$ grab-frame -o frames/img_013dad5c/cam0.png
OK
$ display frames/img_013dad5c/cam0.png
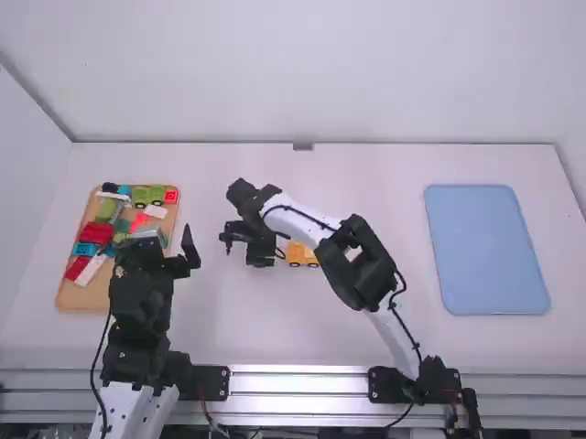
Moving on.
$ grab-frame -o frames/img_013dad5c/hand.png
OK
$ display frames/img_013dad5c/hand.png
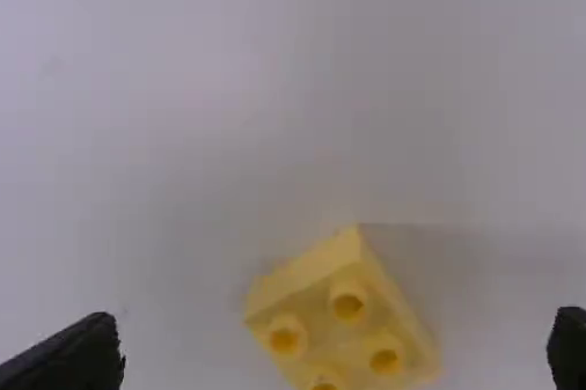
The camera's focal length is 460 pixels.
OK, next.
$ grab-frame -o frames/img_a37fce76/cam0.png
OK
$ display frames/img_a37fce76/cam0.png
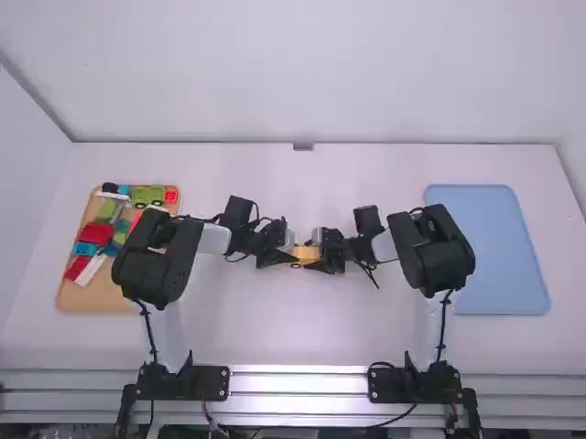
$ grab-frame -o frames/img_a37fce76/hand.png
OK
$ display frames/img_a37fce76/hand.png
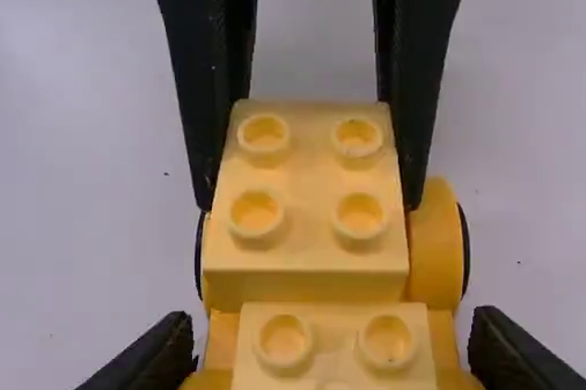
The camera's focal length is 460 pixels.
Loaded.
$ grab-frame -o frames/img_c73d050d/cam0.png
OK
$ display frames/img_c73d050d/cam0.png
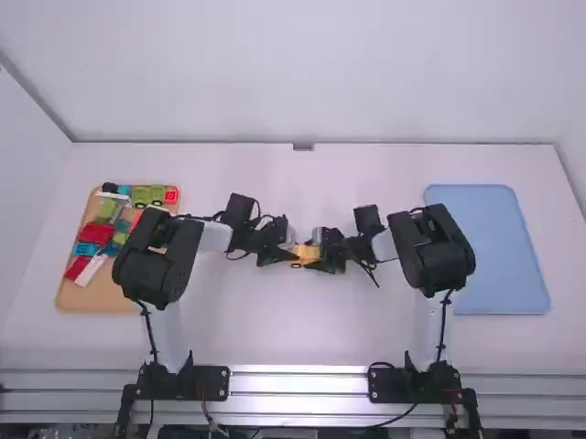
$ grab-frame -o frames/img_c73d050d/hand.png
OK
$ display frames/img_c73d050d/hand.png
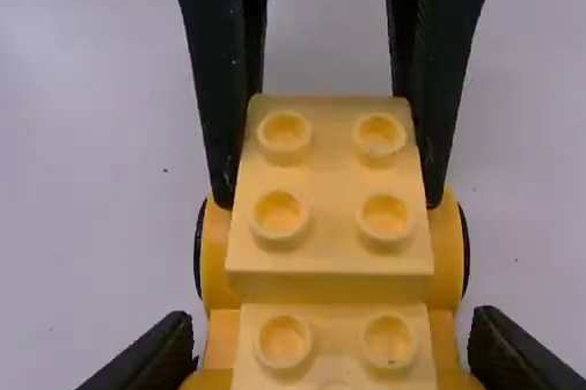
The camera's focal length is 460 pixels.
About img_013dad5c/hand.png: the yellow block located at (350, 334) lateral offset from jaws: Right by 0.3 centimeters
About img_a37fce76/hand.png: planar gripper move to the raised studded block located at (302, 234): Left by 0.6 centimeters / up by 3.1 centimeters
